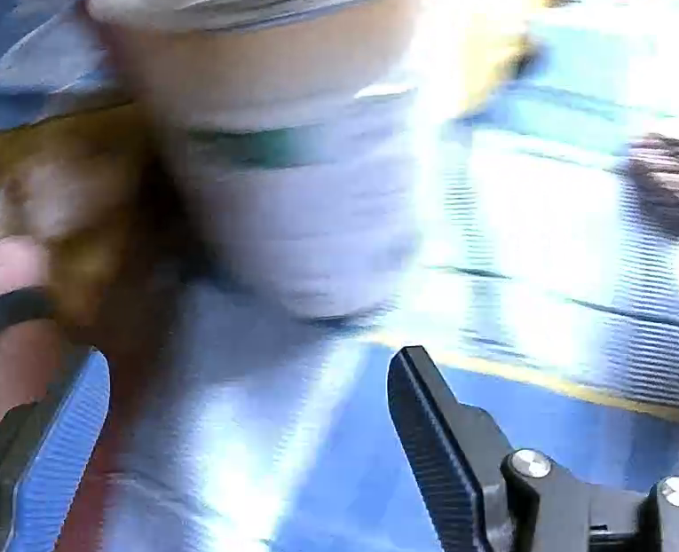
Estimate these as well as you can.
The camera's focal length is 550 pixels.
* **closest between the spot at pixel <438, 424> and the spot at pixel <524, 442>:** the spot at pixel <438, 424>
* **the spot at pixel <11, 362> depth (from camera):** 22.1 centimetres
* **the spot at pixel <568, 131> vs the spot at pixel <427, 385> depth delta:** 20.4 centimetres
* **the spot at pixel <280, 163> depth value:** 17.7 centimetres
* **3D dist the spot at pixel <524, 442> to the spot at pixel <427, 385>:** 13.5 centimetres
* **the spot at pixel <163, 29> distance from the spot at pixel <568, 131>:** 26.4 centimetres
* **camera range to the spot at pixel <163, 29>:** 13.9 centimetres
